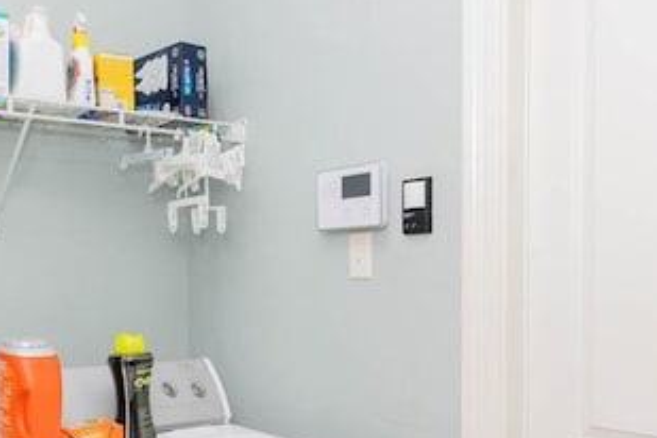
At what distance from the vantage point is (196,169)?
7.27 ft

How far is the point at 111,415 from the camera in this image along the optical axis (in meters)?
1.92

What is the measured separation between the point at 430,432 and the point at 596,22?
3.09ft

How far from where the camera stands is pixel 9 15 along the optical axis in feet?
7.00

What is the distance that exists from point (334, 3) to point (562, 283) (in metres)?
0.93

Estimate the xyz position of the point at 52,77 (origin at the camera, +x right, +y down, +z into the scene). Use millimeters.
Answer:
(-728, -373, 1997)

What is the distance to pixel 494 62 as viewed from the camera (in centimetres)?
176

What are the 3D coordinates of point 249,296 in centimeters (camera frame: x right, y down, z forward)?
(-24, 23, 231)

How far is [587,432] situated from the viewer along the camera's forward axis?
66.0 inches

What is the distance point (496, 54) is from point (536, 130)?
0.19 metres

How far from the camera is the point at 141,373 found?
190 cm

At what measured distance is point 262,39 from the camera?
2.32 metres

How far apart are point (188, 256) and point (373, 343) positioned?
0.87m

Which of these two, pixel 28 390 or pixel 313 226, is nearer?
pixel 28 390

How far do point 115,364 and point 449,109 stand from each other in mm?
1020

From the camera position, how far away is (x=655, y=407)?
5.21ft

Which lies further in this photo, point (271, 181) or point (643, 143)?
point (271, 181)

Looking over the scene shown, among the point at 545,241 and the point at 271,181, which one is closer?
the point at 545,241

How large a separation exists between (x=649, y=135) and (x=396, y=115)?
555mm

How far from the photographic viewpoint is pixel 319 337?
2.09 meters

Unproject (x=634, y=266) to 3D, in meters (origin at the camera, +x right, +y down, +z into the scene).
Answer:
(0.60, 0.10, 1.64)
